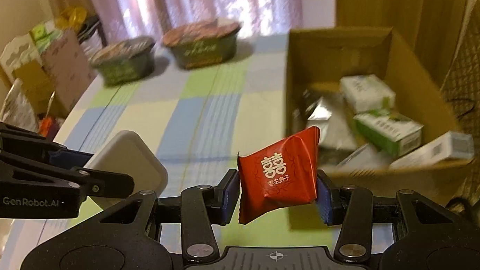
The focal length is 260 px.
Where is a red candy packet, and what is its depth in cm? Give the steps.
Position in the image: (277, 176)
Edges: (269, 146), (289, 206)
Apparent size = sqrt((289 - 269)**2 + (206 - 146)**2) = 63 px
Physical size ~ 3.4 cm
Depth = focal length * physical size / apparent size = 260 * 3.4 / 63 = 14.0 cm
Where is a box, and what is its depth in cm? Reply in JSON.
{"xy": [322, 57], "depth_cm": 50.7}
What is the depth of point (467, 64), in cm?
65.6
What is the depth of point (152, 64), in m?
0.650
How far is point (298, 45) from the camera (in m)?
0.492
